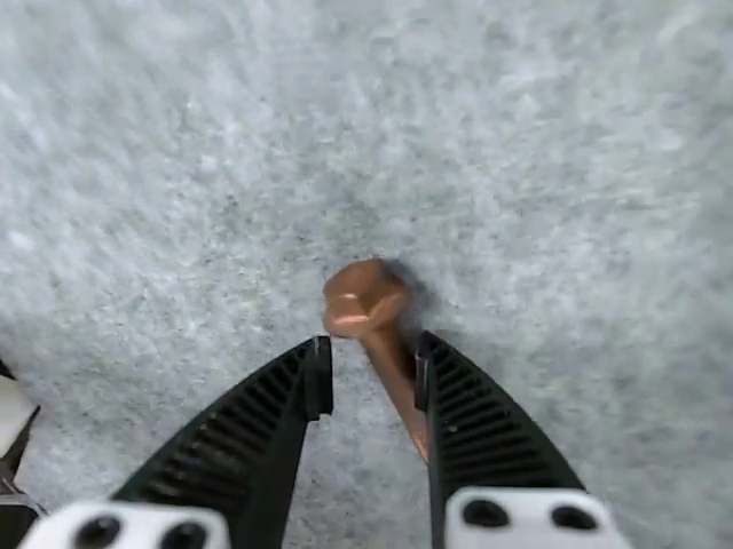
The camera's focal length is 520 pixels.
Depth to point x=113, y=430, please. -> Around 18.0 cm
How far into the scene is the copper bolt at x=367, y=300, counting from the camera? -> Around 11.2 cm
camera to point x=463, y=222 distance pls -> Around 11.4 cm
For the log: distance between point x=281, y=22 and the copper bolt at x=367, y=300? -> Around 5.8 cm
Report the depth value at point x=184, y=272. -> Around 13.8 cm
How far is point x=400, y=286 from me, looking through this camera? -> Around 11.8 cm
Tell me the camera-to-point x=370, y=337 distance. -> Around 12.1 cm
